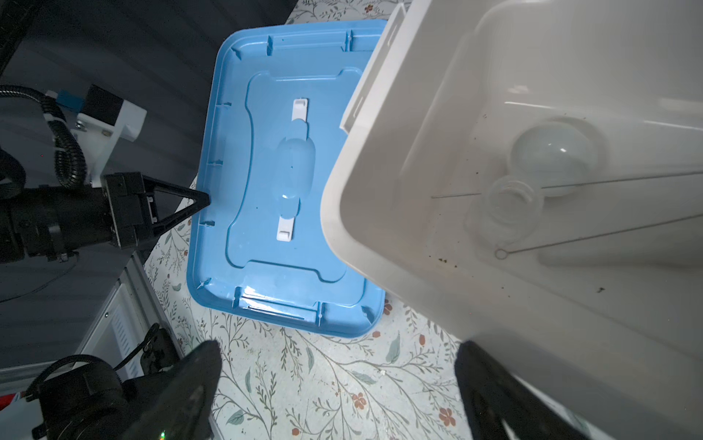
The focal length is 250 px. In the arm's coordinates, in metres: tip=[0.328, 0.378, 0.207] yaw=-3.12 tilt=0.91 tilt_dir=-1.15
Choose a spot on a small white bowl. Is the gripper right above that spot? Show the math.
Small white bowl: at (551, 152)
Going straight down, the gripper lands at: (419, 325)
Offset right in the picture ≈ 0.139 m
Offset up in the picture ≈ 0.140 m
Picture right, in the arm's axes = (cos(yaw), sin(yaw)) = (cos(-3.12), sin(-3.12)) = (-1.000, -0.022)
Picture up, in the arm's axes = (-sin(yaw), cos(yaw)) = (0.022, -1.000)
Move = offset right × picture right + offset up × picture up = 0.139 × (-1.000, -0.022) + 0.140 × (0.022, -1.000) = (-0.136, -0.143) m
Goal = tip + move = (0.328, 0.378) + (-0.136, -0.143) = (0.192, 0.235) m
Distance to move = √((-0.136)² + (-0.143)²) = 0.197 m
Lined up (within 0.02 m)? 0.197 ≥ 0.02, so no
